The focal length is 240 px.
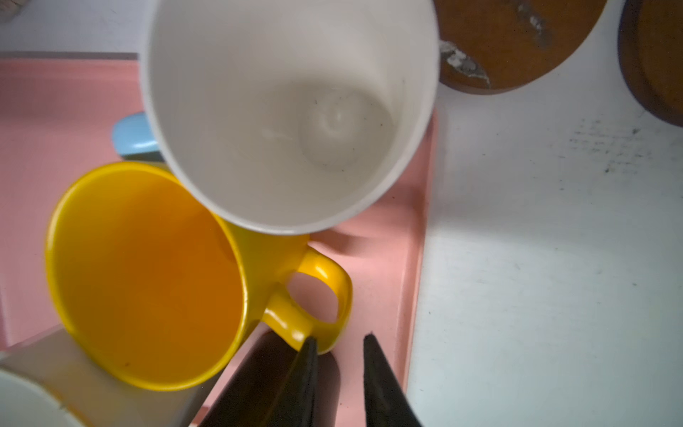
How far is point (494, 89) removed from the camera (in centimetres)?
14.3

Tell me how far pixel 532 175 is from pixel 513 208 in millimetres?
22

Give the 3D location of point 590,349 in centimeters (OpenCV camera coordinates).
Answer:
(17.6, 9.1, 16.8)

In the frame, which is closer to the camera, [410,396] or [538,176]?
[538,176]

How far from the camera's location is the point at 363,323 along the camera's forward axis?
0.18 metres

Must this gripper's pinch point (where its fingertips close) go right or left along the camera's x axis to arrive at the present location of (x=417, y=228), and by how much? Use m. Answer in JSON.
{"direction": "right", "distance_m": 0.054}

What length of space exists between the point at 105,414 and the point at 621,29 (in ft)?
0.99

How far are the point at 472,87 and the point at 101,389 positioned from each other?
22.1 centimetres

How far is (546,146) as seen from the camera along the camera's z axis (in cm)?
15.4

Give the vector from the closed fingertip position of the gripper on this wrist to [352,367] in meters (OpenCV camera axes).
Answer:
(0.010, 0.065, 0.094)

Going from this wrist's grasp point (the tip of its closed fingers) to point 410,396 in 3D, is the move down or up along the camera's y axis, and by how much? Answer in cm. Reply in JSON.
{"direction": "down", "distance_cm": 8.6}

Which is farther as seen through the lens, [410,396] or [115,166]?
[410,396]

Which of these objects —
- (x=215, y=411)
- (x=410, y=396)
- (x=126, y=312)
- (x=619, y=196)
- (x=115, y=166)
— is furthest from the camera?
(x=410, y=396)

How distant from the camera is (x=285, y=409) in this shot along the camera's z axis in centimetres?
6.1

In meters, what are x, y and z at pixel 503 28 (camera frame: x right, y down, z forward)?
(0.095, -0.098, 0.138)

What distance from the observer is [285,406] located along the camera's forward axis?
0.06m

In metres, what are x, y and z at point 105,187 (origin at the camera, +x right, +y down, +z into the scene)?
(-0.086, -0.008, 0.088)

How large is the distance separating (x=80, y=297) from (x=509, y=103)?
24.1cm

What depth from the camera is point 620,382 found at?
168mm

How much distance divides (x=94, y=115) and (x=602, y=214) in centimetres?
37.1

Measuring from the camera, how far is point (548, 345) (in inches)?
6.73

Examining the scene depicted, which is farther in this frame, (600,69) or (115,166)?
(600,69)

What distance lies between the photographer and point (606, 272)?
0.523ft

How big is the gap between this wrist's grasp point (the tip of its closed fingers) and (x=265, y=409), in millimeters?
74

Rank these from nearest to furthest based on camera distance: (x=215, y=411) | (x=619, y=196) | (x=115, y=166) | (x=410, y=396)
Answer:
(x=115, y=166) < (x=215, y=411) < (x=619, y=196) < (x=410, y=396)

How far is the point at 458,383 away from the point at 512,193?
13.8 cm

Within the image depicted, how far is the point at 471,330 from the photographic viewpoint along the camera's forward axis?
17.6cm
